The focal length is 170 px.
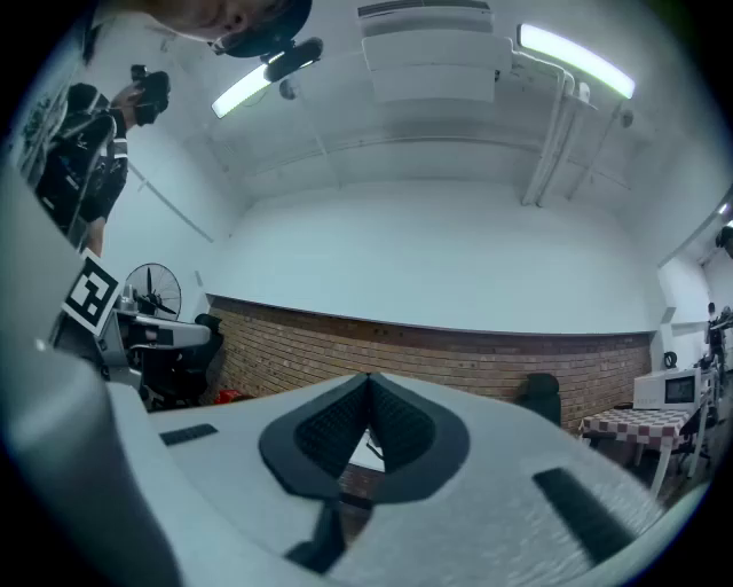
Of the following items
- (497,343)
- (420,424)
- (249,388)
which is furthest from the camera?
(249,388)

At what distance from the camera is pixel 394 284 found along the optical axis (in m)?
1.283

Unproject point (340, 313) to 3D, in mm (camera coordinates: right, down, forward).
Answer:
(-207, 182, 1285)

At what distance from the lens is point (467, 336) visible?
3.673 ft

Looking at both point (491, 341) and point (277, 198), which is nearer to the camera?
point (491, 341)

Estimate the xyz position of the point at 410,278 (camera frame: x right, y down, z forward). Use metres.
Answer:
(0.319, -0.086, 1.275)

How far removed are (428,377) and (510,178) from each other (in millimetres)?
2201

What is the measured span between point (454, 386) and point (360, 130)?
2459 mm

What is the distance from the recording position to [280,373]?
131.9 centimetres

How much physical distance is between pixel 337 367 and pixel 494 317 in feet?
3.869

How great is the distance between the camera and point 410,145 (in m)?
1.456

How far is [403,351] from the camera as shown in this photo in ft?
3.910

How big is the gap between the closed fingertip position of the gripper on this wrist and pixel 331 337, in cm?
133.5

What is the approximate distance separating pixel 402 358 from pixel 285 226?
6.461ft

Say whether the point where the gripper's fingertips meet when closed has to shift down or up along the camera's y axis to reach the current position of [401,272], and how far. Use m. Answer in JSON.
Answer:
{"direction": "up", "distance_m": 0.186}

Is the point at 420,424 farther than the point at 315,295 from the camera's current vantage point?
No

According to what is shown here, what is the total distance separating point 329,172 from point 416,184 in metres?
1.094

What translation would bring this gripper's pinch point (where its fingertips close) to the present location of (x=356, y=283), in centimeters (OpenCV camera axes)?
(-8.3, -9.9, 125.8)

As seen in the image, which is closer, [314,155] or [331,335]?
[331,335]

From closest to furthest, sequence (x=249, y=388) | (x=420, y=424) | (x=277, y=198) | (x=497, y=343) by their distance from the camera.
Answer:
(x=420, y=424)
(x=497, y=343)
(x=249, y=388)
(x=277, y=198)

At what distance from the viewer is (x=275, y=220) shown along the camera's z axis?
2102 mm

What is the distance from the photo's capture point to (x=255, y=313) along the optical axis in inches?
65.89

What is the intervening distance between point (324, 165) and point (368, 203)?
813 mm

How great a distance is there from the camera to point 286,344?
142.6 cm

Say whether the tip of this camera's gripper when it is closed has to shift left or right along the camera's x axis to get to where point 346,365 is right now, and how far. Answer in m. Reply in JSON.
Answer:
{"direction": "left", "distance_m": 0.157}

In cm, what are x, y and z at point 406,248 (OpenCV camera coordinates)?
(31.5, -34.4, 140.2)

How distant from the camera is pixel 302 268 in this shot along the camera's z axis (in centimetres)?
158.1
